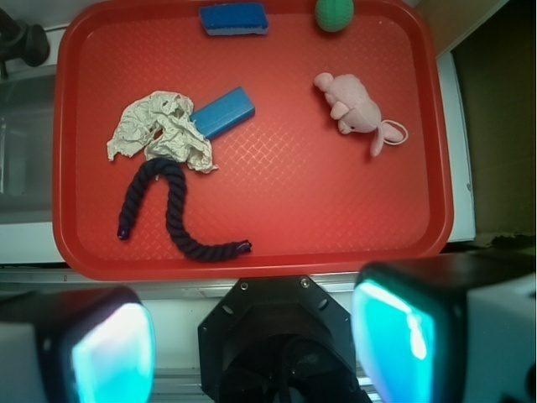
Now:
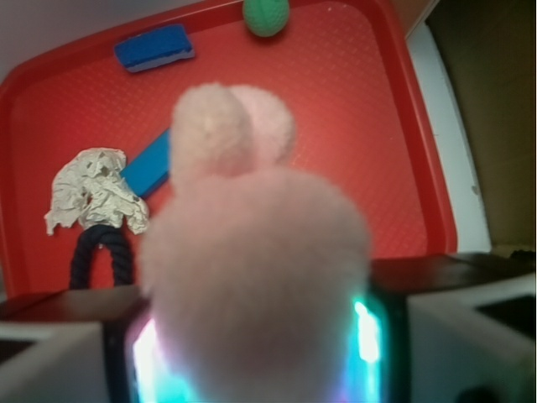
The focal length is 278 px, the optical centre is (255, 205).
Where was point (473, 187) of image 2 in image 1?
[468, 185]
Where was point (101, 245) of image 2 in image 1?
[157, 177]
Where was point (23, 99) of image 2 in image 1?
[98, 35]
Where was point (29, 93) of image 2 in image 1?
[106, 31]
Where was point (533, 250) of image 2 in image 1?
[512, 236]
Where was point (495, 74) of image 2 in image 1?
[499, 97]
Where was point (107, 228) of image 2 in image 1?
[170, 162]
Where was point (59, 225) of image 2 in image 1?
[119, 153]
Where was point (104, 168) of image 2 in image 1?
[178, 109]
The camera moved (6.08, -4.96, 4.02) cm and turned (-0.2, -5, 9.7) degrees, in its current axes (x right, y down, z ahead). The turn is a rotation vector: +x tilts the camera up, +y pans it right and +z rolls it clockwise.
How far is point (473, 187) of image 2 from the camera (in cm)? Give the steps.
Same point in image 1: (468, 185)
Lens distortion: too large to triangulate
Depth by eye ≈ 23.0 cm
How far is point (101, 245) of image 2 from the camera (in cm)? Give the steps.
Same point in image 1: (157, 177)
Lens distortion: small
Without the rotation = (157, 177) rotated by (0.2, 5, -9.7) degrees = (180, 191)
Parallax in x = 180 − 101 = 79 px
Pixels from centre = 180 − 255 = -75 px
Depth = (focal length × move right − pixels from centre × move ahead) / parallax = (278 × 6.08 − (-75) × 4.02) / 79 = (1690.24 − (-301.5)) / 79 = 1991.74 / 79 = 25.2 cm
